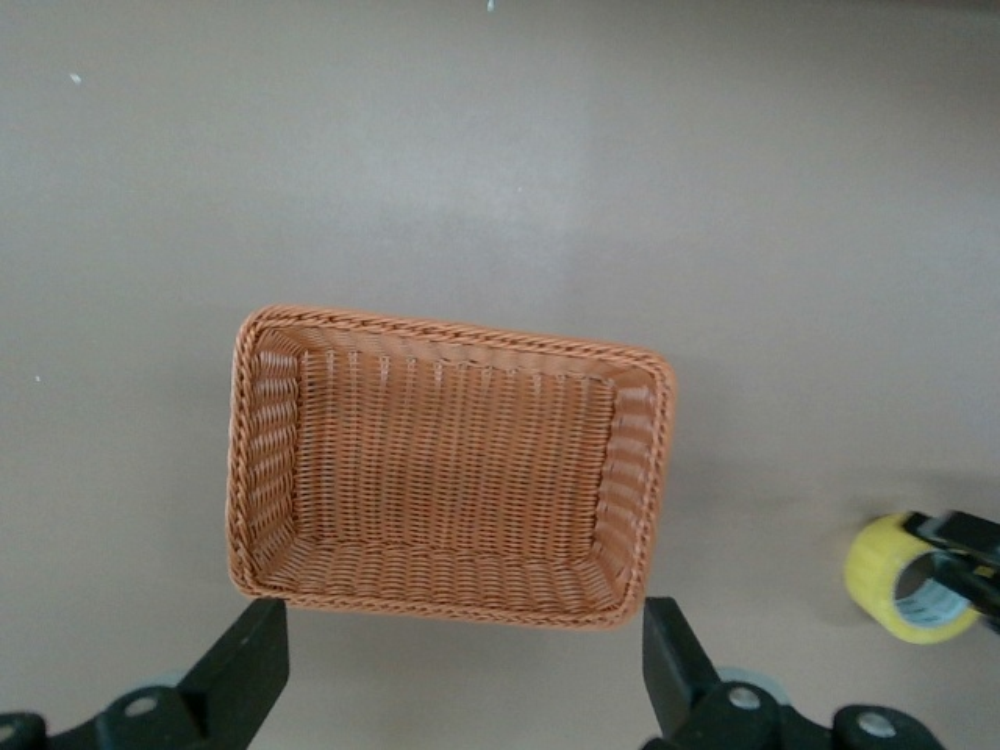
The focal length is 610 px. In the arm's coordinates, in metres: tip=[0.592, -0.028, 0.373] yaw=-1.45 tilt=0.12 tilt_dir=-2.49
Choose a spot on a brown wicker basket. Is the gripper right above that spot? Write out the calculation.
Brown wicker basket: pixel (432, 469)
Spot straight below the gripper: (466, 371)
Error right in the picture: about -0.033 m
Error up in the picture: about -0.088 m
Picture right, in the arm's axes = (cos(yaw), sin(yaw)) = (cos(-1.45), sin(-1.45)) = (0.121, -0.993)
Picture up, in the arm's axes = (-sin(yaw), cos(yaw)) = (0.993, 0.121)
Move = error right * picture right + error up * picture up = -0.033 * (0.121, -0.993) + (-0.088) * (0.993, 0.121) = (-0.091, 0.022) m
Target = tip + move = (0.592, -0.028) + (-0.091, 0.022) = (0.501, -0.006) m
Length of the move = sqrt((-0.091)^2 + 0.022^2) = 0.094 m
Lined up (within 0.02 m)? 0.094 >= 0.02, so no
